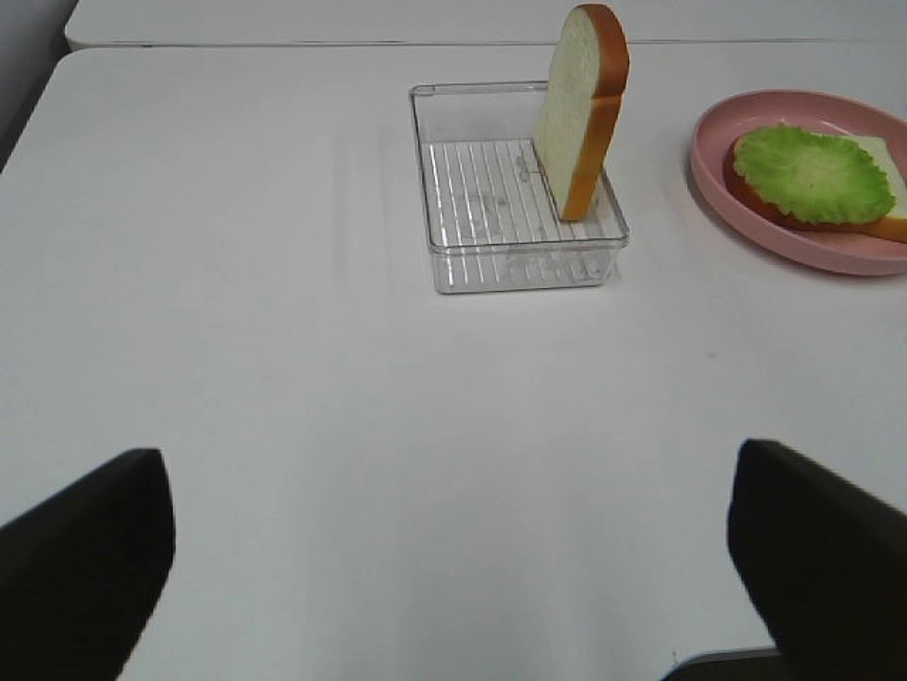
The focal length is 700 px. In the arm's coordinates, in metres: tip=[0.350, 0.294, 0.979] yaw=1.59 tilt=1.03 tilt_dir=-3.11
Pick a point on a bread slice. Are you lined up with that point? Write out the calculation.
Bread slice: at (590, 64)
Going straight down, the gripper lands: below the image
Gap right in the image ≈ 0.093 m
Gap up in the image ≈ 0.358 m
Image right, in the arm's axes = (cos(yaw), sin(yaw)) = (cos(1.59), sin(1.59)) = (-0.019, 1.000)
Image up, in the arm's axes = (-sin(yaw), cos(yaw)) = (-1.000, -0.019)
Move = gap right × image right + gap up × image up = 0.093 × (-0.019, 1.000) + 0.358 × (-1.000, -0.019) = (-0.360, 0.086) m
New position = tip + move = (0.350, 0.294) + (-0.360, 0.086) = (-0.010, 0.380) m
Length of the move = √((-0.360)² + 0.086²) = 0.370 m
Lined up (within 0.02 m)? 0.370 ≥ 0.02, so no
